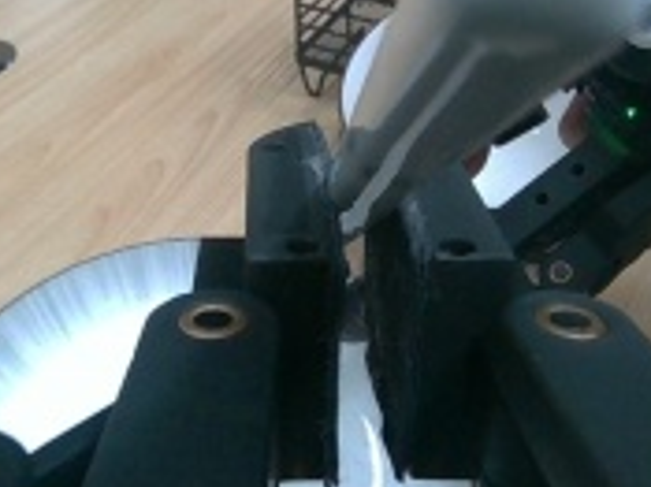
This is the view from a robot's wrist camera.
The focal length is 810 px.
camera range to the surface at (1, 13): 52.9 centimetres
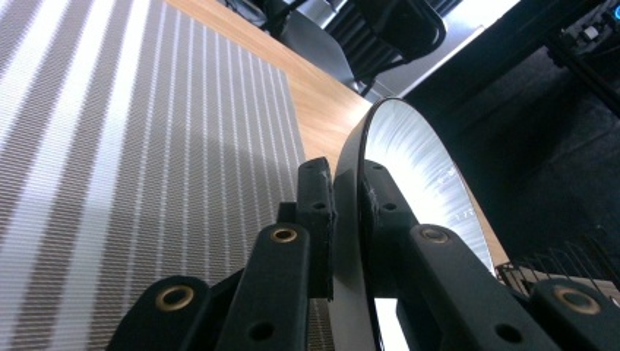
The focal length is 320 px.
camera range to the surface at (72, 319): 12.2 centimetres
